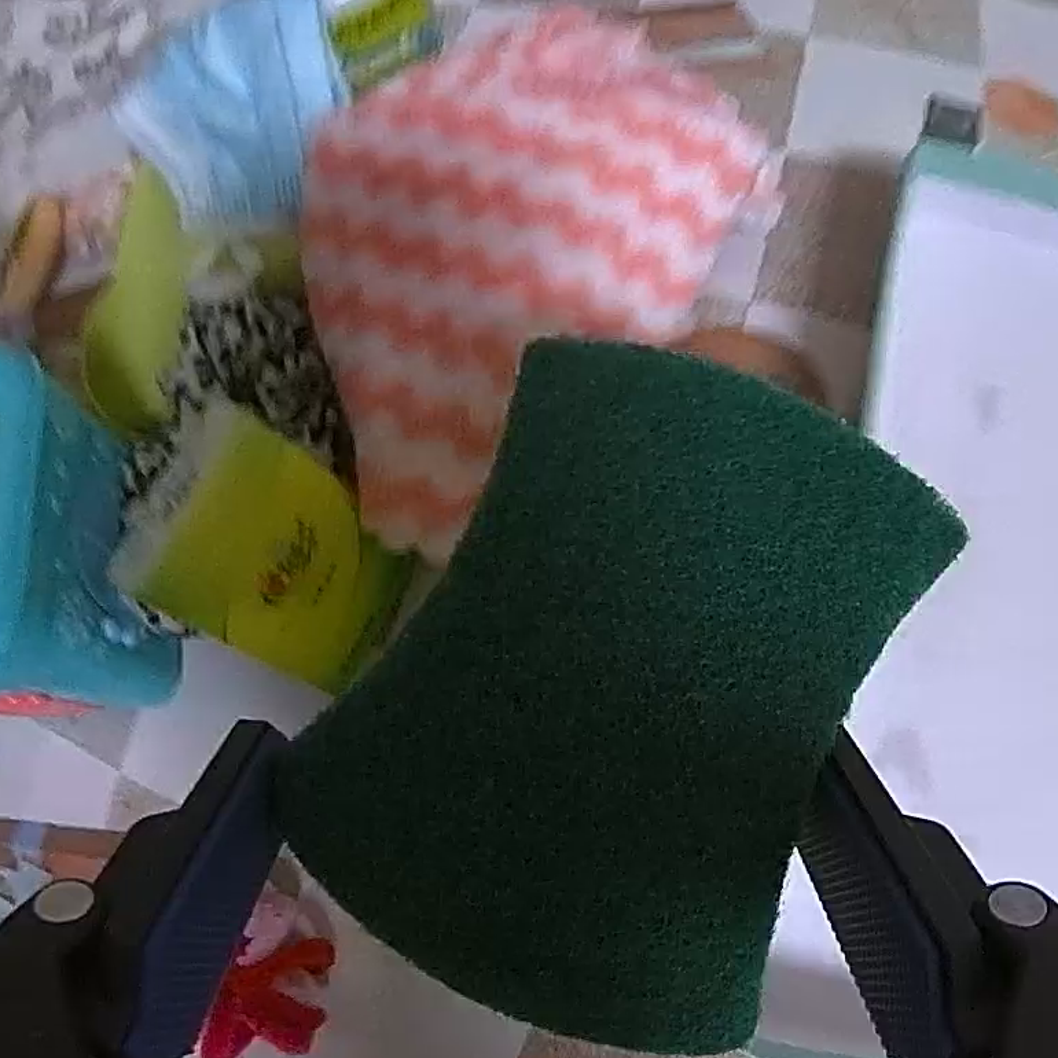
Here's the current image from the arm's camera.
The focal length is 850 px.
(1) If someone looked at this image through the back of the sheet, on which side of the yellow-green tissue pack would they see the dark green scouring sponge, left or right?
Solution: Left
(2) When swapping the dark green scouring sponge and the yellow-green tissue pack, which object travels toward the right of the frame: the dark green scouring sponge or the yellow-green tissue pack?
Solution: The yellow-green tissue pack
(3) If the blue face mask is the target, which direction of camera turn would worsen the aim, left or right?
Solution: Right
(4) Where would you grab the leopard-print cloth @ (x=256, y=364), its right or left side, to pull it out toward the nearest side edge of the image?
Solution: Left
